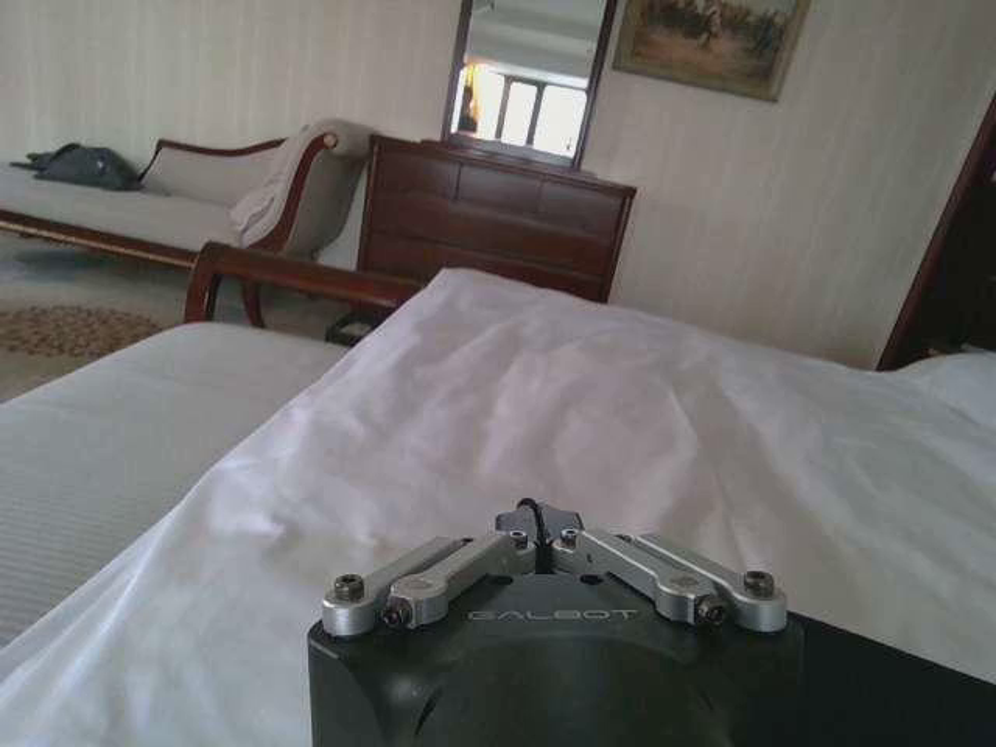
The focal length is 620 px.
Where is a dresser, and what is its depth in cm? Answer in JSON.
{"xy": [447, 206], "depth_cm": 269.2}
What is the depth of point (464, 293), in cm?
110.2
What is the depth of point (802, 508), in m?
0.570
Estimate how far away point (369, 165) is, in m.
2.662
